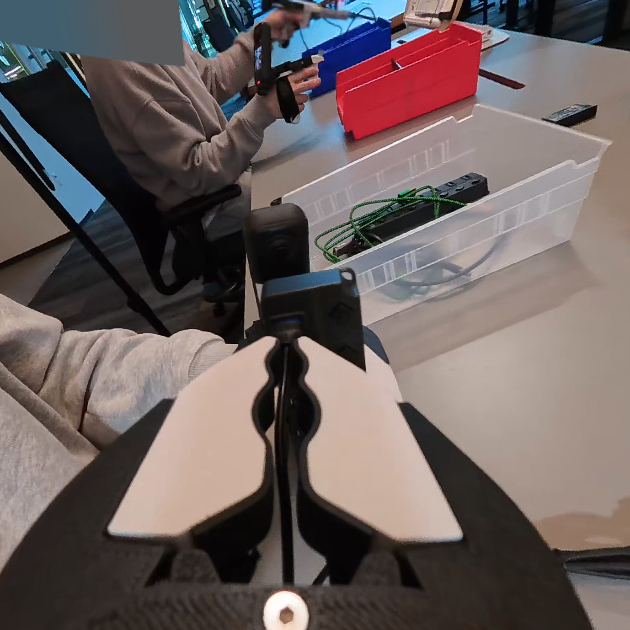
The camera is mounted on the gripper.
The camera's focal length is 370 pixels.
Identify whichever of the spot at pixel column 600, row 145 and the spot at pixel column 207, row 514 lies farther from the camera.

The spot at pixel column 600, row 145 is further away.

Is the spot at pixel column 440, row 168 farther from the camera than the spot at pixel column 617, row 625?

yep

Give the depth of the spot at pixel column 205, row 348 relative to the camera.

Roughly 363 mm from the viewpoint.

In this picture, how far from the camera is the spot at pixel column 189, row 287?

I'd estimate 2181 mm.

